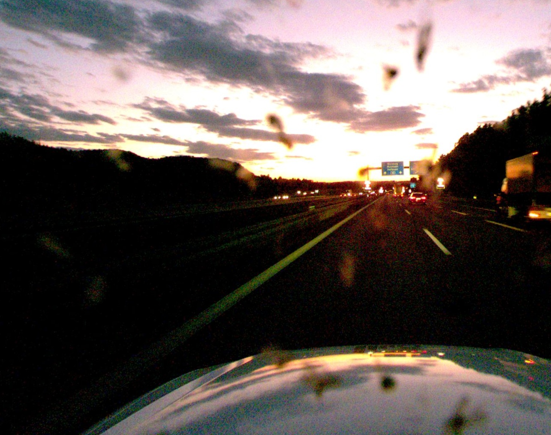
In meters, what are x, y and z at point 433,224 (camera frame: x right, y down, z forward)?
(6.92, 0.37, 17.66)

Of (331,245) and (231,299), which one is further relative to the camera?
(331,245)

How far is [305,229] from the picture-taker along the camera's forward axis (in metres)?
17.7

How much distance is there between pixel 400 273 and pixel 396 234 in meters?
6.83

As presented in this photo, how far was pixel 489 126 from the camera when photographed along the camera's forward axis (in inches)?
2670

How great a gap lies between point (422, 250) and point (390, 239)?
103 inches

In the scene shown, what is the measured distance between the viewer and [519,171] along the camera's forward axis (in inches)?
621

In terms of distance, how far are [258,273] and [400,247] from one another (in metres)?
4.32

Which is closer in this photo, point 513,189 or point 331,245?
point 331,245

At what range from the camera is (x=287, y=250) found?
1136 centimetres

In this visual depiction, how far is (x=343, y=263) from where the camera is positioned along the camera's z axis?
8.80 m

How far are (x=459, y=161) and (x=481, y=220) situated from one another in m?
54.9

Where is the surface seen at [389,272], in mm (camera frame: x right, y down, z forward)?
(2051, 1015, 7462)

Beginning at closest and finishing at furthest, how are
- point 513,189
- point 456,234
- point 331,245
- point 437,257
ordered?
point 437,257, point 331,245, point 456,234, point 513,189

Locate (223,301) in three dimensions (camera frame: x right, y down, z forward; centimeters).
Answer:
(-68, 115, 622)

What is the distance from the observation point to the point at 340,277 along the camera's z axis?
7.27 meters

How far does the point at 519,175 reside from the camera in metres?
15.9

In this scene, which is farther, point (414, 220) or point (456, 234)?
point (414, 220)

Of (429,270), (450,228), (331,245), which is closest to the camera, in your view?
(429,270)

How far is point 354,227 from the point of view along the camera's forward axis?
55.5 feet

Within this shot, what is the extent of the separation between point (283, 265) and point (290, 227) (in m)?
7.24

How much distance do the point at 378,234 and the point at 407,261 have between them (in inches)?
220

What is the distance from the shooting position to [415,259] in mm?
8782
